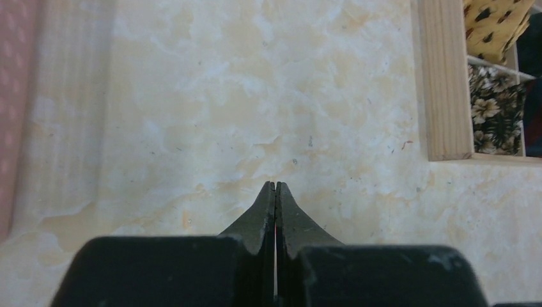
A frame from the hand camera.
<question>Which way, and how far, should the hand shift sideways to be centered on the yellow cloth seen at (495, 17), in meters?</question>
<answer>right by 0.252</answer>
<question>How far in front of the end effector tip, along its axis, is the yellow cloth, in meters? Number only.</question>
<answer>0.239</answer>
